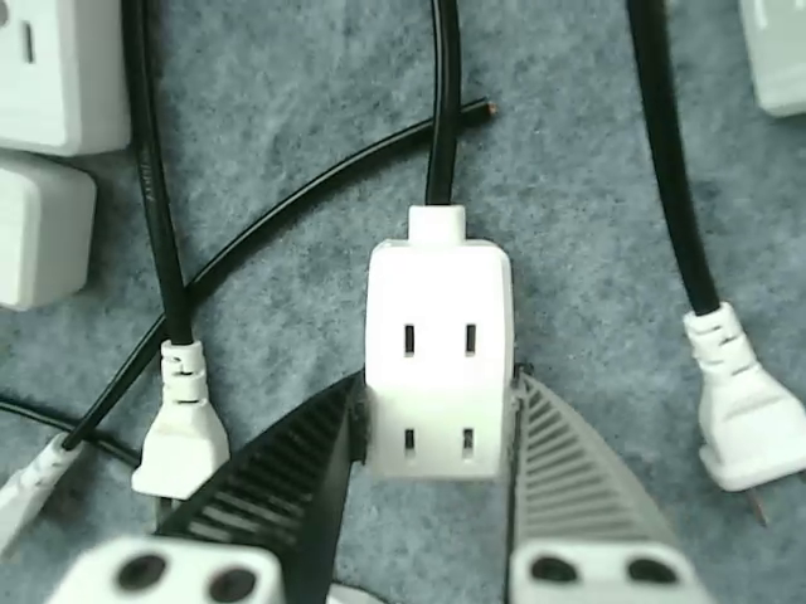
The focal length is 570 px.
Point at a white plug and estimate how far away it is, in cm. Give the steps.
Location: (441, 340)
Edges: (439, 206), (439, 478)
Apparent size = 478 − 206 = 272 px
Real size ≈ 5.5 cm
Distance = focal length × real size ÷ apparent size = 570 × 5.5 ÷ 272 = 11.5 cm
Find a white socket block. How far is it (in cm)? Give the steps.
Location: (45, 198)
Edges: (48, 161), (48, 302)
Apparent size = 302 − 161 = 141 px
Real size ≈ 3.0 cm
Distance = focal length × real size ÷ apparent size = 570 × 3.0 ÷ 141 = 12.1 cm
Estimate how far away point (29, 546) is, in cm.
16.8
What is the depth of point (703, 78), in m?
0.109
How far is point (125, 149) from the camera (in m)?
0.128
